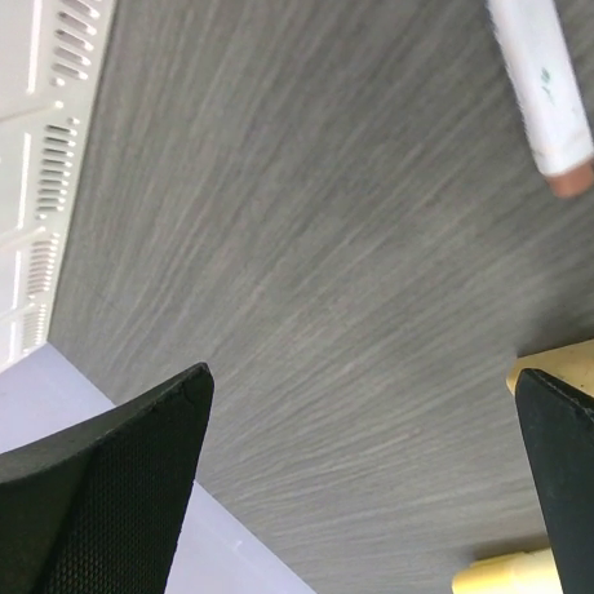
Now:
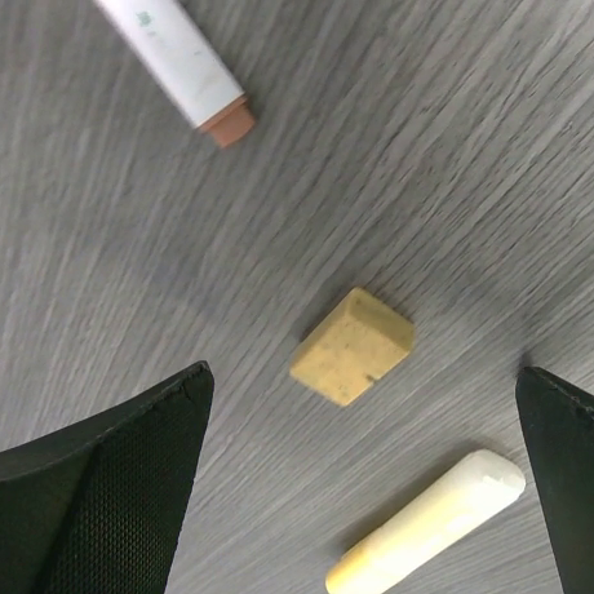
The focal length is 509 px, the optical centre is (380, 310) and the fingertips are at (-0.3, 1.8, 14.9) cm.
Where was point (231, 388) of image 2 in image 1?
[444, 389]
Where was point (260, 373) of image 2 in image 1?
[477, 386]
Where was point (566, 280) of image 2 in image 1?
out of view
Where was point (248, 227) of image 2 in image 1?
[535, 261]
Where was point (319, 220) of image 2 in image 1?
out of view
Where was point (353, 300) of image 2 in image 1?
out of view
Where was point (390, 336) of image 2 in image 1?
out of view
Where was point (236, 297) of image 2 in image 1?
[492, 316]
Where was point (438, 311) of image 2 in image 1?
out of view
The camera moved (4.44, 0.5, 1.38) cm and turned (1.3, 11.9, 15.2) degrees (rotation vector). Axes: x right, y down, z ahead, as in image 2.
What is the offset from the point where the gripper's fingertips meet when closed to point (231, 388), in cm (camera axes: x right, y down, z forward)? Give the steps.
In image 1: (444, 389)
Lens distortion: small
Without the rotation = (444, 389) rotated by (-1.3, -11.9, -15.2) degrees = (359, 395)
Parallax in x = 359 - 231 = 128 px
Pixels from centre = 359 - 380 = -21 px
Depth = (focal length * move right - pixels from centre * move ahead) / parallax = (509 * 4.44 - (-21) * 1.38) / 128 = (2259.96 - (-28.98)) / 128 = 2288.94 / 128 = 17.9 cm
Right of the camera = (x - centre x) * depth / focal length = (231 - 380) * 17.9 / 509 = -5.2 cm
Down from the camera = (y - centre y) * depth / focal length = (388 - 310) * 17.9 / 509 = 2.7 cm
From the fingertips = (right, down, depth) - fingertips = (-5.2, 2.7, 17.9) - (-0.3, 1.8, 14.9) = (-4.9, 0.9, 3.0) cm
Between the fingers? no
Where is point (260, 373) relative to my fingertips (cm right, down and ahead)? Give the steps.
In image 1: (477, 386)
Lens distortion: small
Without the rotation = (477, 386) rotated by (-1.3, -11.9, -15.2) degrees = (389, 382)
Parallax in x = 389 - 260 = 129 px
Pixels from centre = 389 - 380 = 9 px
Depth = (focal length * move right - pixels from centre * move ahead) / parallax = (509 * 4.44 - 9 * 1.38) / 129 = (2259.96 - 12.42) / 129 = 2247.54 / 129 = 17.4 cm
Right of the camera = (x - centre x) * depth / focal length = (260 - 380) * 17.4 / 509 = -4.1 cm
Down from the camera = (y - centre y) * depth / focal length = (373 - 310) * 17.4 / 509 = 2.2 cm
From the fingertips = (right, down, depth) - fingertips = (-4.1, 2.2, 17.4) - (-0.3, 1.8, 14.9) = (-3.8, 0.4, 2.5) cm
Between the fingers? no
